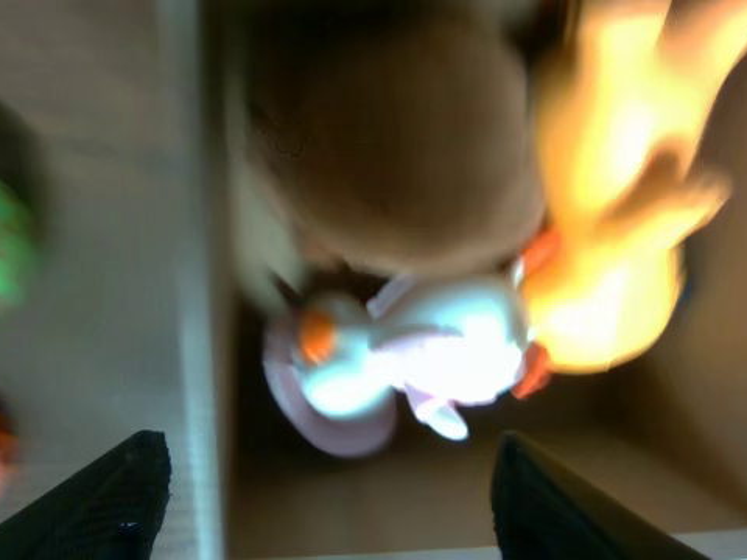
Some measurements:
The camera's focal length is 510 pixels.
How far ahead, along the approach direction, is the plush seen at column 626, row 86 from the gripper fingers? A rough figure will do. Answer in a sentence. Looking down the gripper's axis, the fingertips are behind the plush seen at column 626, row 86 by 9 centimetres.
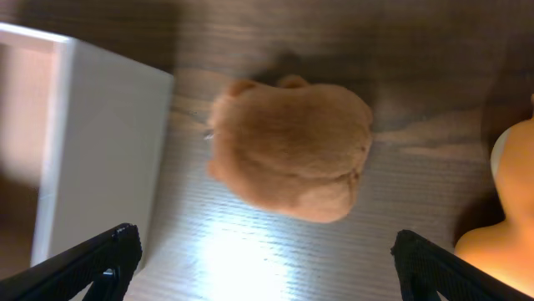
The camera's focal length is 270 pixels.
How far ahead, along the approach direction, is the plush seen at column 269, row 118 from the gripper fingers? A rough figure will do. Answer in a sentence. Looking down the gripper's axis, the fingertips are behind the plush seen at column 269, row 118 by 8 centimetres.
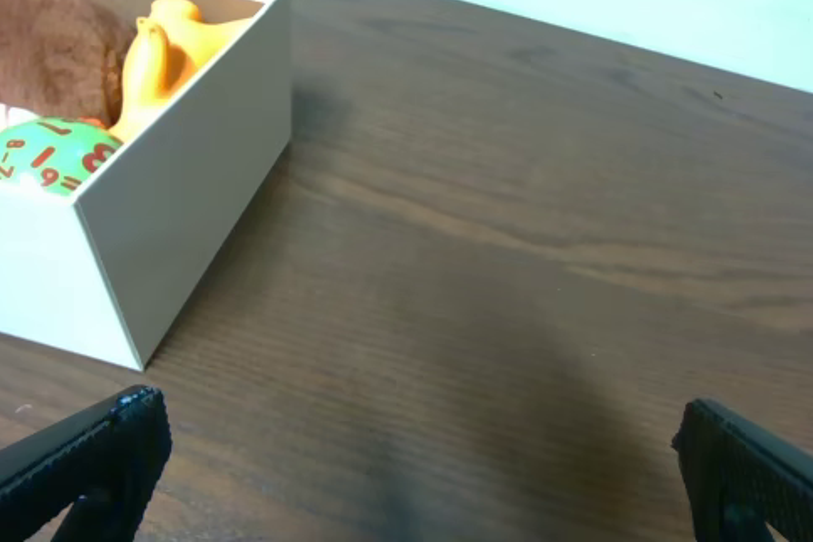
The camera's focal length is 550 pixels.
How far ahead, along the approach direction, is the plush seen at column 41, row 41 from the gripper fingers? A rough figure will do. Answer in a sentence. Looking down the gripper's axis, the fingertips are behind the plush seen at column 41, row 41 by 21 centimetres.
